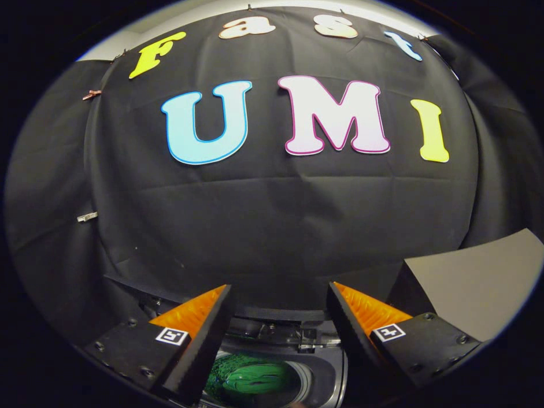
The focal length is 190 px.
Q1. What is the Euclidean distance between the black cloth wall at pixel (276, 217) and the spot at pixel (147, 189) in cm? Tell me briefly.
A1. I get 48.8 centimetres.

Q2. How far is the spot at pixel (155, 184) from the spot at pixel (225, 269) in cm? Tell me briefly.
A2. Somewhere around 43.5 centimetres.

Q3. Tell me the distance between the camera and the spot at pixel (252, 190). Report lengths in cm. Tell me briefly.
A3. Approximately 57.0 centimetres.

Q4. Please report the distance between the lens and the black cloth wall at pixel (276, 217). Report lengths in cm. Tell me briefly.
A4. Looks like 58.3 centimetres.

Q5. Check: the spot at pixel (225, 269) nearer than 40 centimetres to camera? (Y/N)
A5. N

